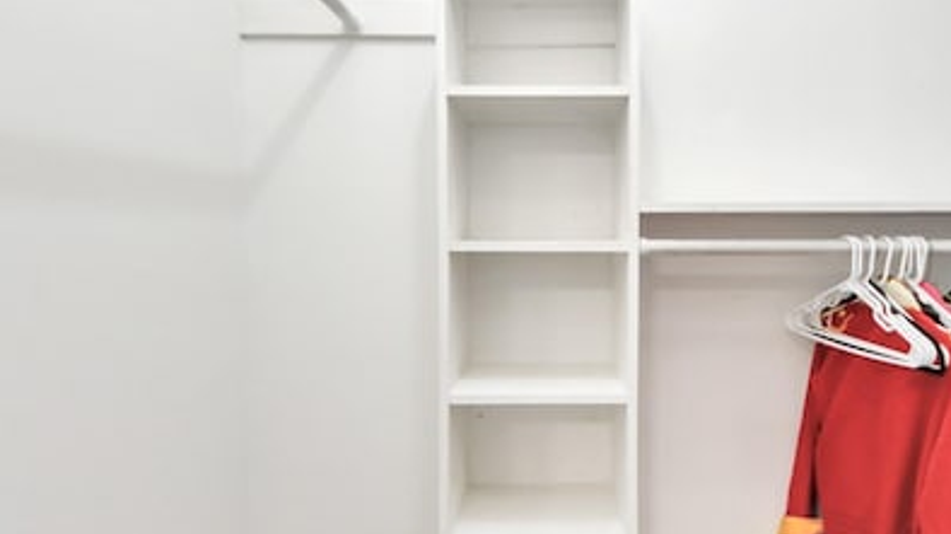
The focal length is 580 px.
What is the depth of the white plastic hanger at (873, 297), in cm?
133.0
